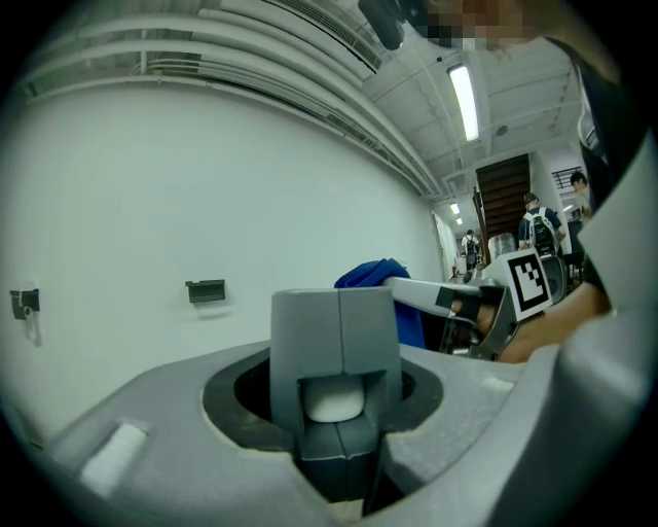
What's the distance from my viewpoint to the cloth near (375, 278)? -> 18 cm
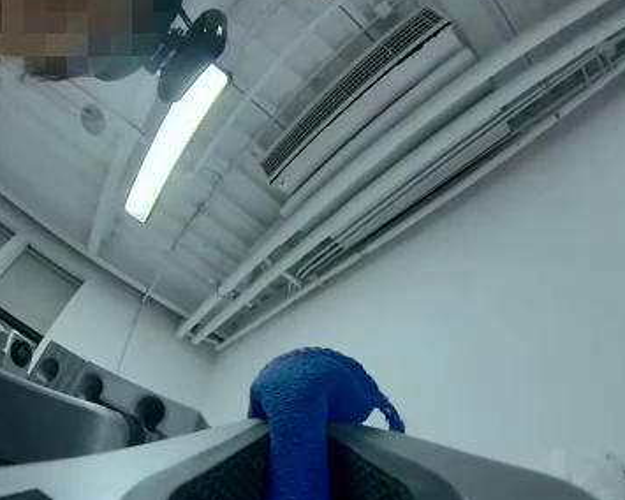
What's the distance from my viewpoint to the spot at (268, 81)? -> 146 cm
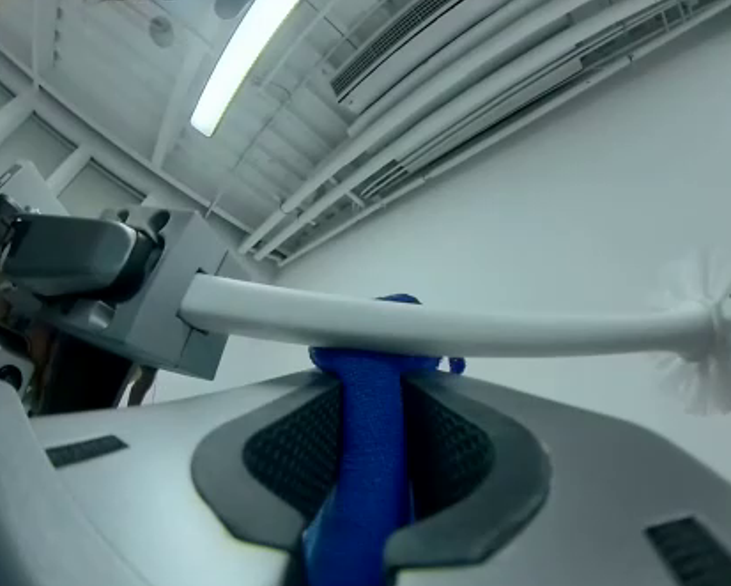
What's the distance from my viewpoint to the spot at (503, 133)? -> 116 cm
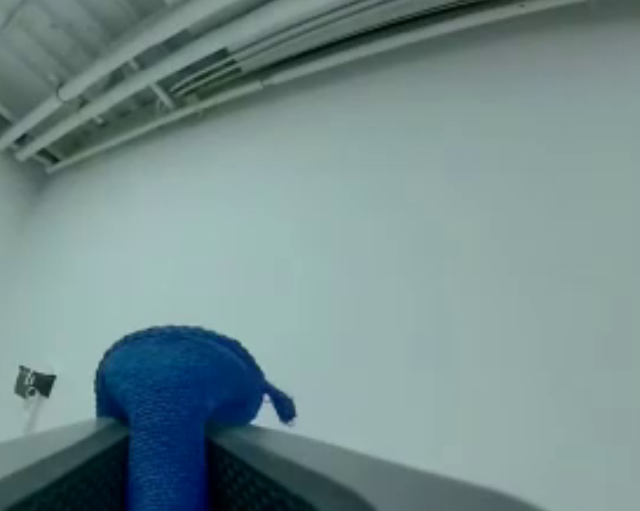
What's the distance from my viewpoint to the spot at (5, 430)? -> 112 cm
